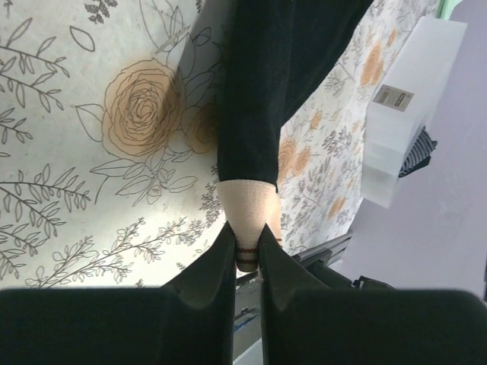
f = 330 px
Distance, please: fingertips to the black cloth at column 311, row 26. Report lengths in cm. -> I'd put it at 12.0 cm.
